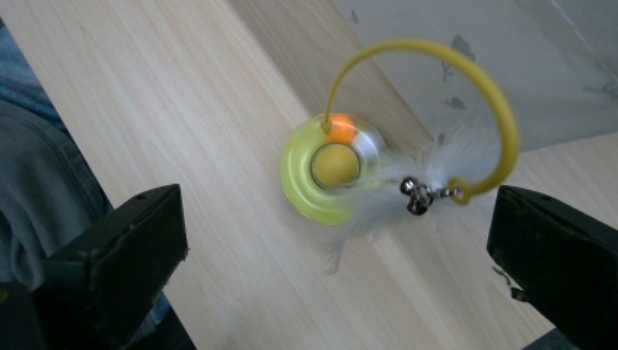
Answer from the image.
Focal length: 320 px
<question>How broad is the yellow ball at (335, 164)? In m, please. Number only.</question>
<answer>0.034</answer>
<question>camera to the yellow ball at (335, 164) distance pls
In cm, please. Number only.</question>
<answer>23.1</answer>
